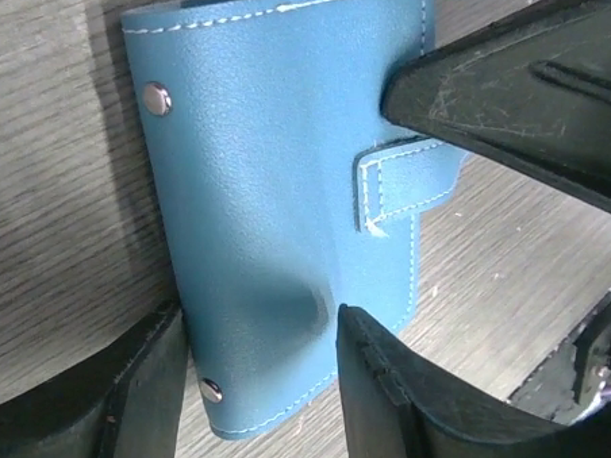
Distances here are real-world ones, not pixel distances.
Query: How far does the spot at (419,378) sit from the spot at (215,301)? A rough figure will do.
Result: 0.06 meters
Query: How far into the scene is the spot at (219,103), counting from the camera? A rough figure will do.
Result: 0.12 meters
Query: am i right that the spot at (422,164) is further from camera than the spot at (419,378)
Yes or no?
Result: Yes
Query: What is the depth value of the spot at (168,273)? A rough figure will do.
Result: 0.14 meters
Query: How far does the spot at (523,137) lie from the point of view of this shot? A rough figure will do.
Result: 0.15 meters
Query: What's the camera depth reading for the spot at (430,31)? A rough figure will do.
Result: 0.16 meters
